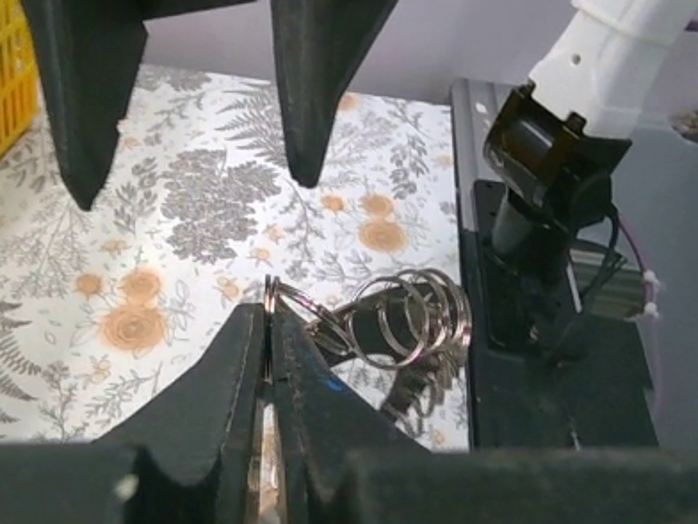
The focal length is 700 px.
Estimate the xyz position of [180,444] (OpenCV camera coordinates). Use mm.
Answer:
(-18, 20, 76)

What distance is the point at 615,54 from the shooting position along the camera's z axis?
44.2 centimetres

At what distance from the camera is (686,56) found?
76.3 centimetres

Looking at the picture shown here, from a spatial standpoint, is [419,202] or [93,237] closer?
[93,237]

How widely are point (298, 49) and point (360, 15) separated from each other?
4.7 cm

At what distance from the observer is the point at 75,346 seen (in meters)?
0.465

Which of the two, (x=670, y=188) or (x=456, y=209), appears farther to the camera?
(x=670, y=188)

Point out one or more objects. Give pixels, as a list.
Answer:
- split rings (408, 321)

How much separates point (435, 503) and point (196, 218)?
0.564 metres

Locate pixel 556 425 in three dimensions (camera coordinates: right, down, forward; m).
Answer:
(0.136, 0.107, 0.481)

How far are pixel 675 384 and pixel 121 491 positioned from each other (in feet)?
1.812

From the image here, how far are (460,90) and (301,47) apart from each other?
684mm

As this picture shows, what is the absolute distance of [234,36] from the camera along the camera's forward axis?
767 mm

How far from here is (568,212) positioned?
0.498 meters

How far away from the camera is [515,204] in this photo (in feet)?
1.769

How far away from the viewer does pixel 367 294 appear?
0.539m

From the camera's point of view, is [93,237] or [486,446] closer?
[486,446]

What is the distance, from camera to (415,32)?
30.13 inches
